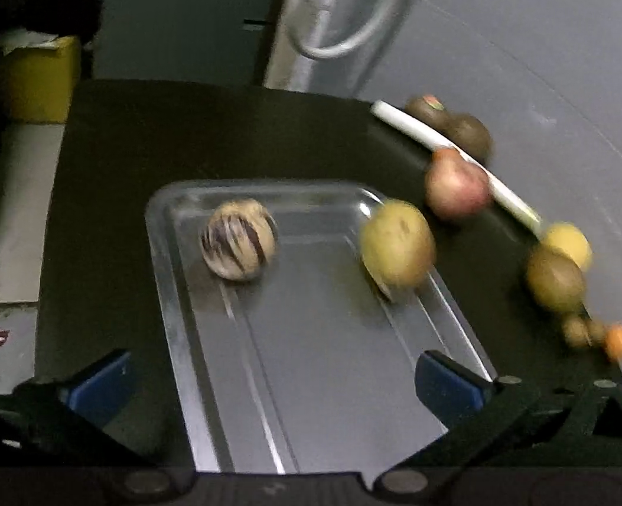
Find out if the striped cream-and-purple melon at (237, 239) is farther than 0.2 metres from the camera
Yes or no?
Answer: Yes
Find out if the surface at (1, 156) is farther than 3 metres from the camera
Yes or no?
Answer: No
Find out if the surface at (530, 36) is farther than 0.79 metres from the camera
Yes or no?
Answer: No
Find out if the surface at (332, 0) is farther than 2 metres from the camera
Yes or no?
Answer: No
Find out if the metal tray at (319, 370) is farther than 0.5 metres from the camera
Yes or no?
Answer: No
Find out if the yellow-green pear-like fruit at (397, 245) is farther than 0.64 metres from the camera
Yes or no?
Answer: No
